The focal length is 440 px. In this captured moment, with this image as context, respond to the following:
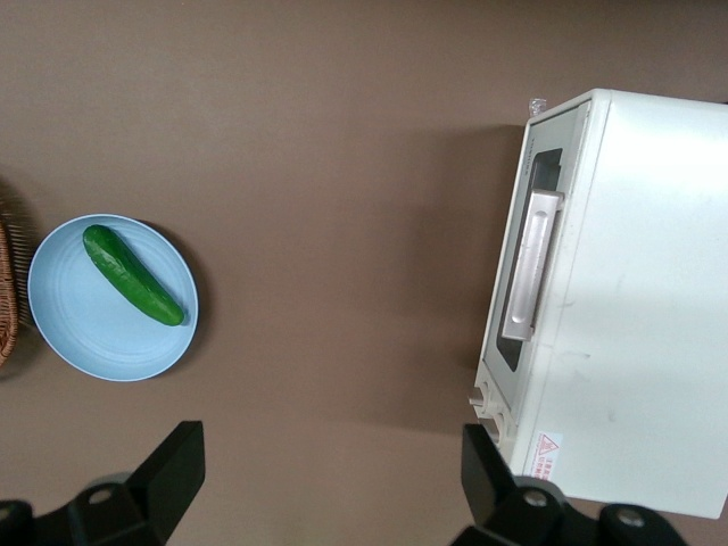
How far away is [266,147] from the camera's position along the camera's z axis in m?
0.55

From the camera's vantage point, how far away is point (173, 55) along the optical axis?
0.53 metres

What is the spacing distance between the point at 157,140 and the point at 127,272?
17.0 cm

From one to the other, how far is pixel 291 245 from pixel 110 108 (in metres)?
0.28

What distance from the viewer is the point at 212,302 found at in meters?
0.59

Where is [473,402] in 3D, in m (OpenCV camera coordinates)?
(0.125, 0.154, 0.525)

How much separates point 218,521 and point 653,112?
746 mm

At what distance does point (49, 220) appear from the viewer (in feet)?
1.88

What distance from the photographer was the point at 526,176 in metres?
0.49

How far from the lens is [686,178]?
0.34m

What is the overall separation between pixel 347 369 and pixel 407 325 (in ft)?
0.34

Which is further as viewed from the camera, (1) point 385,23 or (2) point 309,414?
(2) point 309,414

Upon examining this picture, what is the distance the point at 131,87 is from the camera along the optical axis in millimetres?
539

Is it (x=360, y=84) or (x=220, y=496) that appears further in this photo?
(x=220, y=496)

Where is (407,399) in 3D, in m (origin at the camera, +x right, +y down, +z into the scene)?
(0.054, 0.176, 0.612)

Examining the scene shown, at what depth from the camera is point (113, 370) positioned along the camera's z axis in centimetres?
59.7

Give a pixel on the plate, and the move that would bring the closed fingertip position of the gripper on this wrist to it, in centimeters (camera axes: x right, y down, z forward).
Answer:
[68, 330], offset (-40.0, 2.4, 43.7)

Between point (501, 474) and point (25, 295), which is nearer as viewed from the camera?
point (501, 474)

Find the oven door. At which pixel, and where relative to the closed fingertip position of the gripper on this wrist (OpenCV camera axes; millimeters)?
(514, 295), offset (138, -34, 232)
